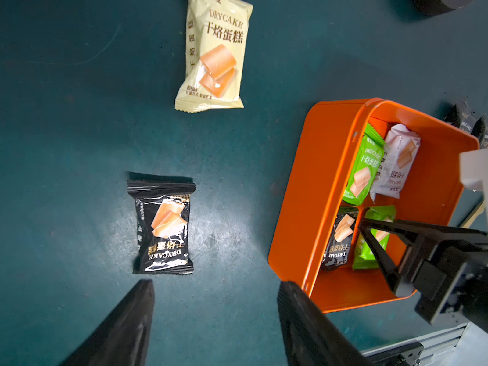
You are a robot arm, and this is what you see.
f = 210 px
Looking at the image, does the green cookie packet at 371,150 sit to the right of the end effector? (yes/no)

Yes.

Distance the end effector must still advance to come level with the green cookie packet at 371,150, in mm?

146 mm.

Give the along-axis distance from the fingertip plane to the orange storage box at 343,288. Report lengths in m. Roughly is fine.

0.09 m.

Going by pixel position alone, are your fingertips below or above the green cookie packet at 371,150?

Below.

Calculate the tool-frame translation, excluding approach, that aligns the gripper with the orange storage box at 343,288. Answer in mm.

141 mm to the right / 120 mm down.

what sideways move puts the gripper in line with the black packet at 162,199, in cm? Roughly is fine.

4 cm to the left.

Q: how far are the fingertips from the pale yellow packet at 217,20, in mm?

155 mm.

